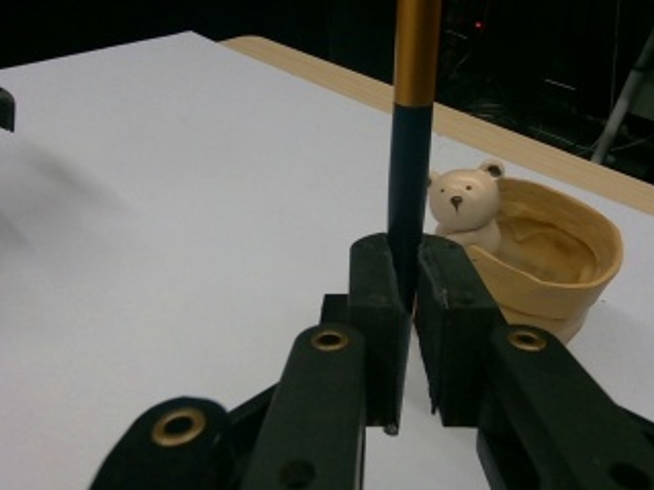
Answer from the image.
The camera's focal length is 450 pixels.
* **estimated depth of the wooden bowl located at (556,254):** 21.6 centimetres
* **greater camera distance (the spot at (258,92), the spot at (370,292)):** The spot at (258,92)
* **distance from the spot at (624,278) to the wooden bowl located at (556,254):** 8.9 centimetres
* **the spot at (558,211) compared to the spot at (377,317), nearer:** The spot at (377,317)
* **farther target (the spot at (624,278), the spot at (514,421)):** The spot at (624,278)
